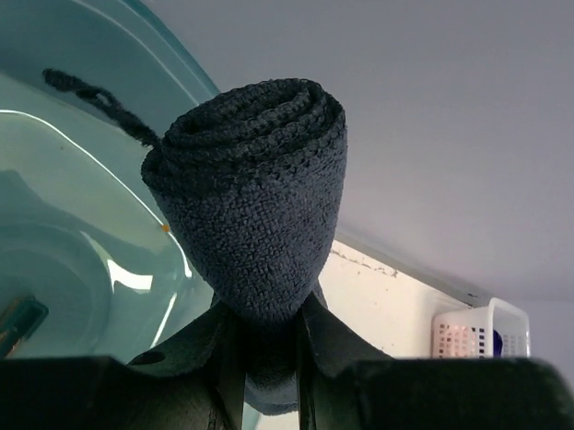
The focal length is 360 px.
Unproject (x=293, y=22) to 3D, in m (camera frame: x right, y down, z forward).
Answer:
(0.003, -0.086, 0.161)

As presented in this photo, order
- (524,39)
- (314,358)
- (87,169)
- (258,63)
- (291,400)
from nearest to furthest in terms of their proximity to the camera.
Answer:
1. (314,358)
2. (291,400)
3. (524,39)
4. (258,63)
5. (87,169)

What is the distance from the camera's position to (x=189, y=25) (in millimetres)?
169

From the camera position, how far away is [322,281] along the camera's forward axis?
40.6 centimetres

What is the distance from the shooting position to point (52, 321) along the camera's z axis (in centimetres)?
20.3

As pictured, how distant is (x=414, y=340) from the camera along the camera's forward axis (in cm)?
56.9

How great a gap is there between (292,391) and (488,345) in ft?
1.740

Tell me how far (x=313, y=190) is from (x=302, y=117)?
0.017 m

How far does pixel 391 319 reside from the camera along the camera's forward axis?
0.519m

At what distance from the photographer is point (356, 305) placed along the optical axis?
0.453m

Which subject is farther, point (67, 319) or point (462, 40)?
point (67, 319)

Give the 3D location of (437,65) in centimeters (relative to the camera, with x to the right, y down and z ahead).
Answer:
(7.4, -7.4, 17.6)

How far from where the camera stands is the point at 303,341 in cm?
8.9

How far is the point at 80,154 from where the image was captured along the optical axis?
0.719ft

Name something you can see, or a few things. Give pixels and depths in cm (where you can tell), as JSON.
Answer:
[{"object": "loose strand", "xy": [95, 93]}, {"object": "dark slate-blue towel", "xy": [256, 199], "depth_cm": 7.6}]

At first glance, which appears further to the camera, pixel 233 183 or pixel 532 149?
pixel 532 149

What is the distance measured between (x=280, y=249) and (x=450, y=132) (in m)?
0.186

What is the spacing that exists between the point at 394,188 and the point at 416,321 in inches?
14.06
